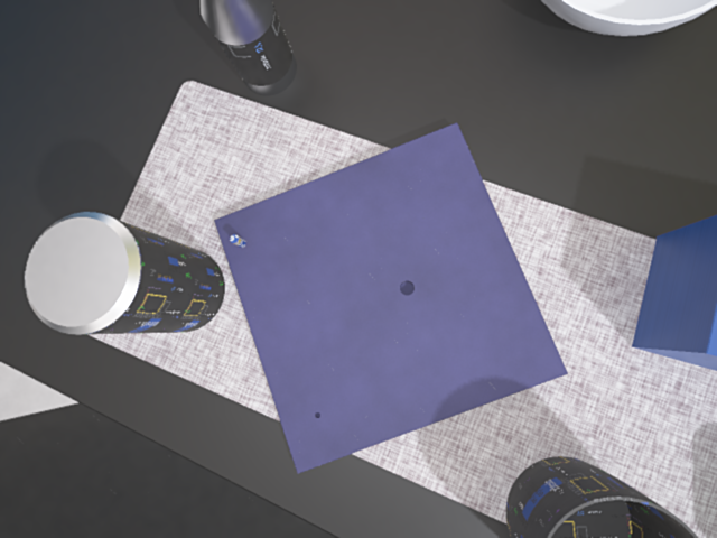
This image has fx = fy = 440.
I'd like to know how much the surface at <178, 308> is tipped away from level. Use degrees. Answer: 90°
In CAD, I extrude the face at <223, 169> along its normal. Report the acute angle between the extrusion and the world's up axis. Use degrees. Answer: 0°
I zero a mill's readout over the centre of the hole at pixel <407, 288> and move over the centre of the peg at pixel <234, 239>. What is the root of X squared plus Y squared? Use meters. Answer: 0.13 m
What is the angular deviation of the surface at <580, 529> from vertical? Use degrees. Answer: 90°
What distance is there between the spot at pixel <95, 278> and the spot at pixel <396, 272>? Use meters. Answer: 0.19 m
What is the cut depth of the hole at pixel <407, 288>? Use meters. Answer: 0.01 m
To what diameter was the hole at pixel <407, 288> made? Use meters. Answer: 0.01 m
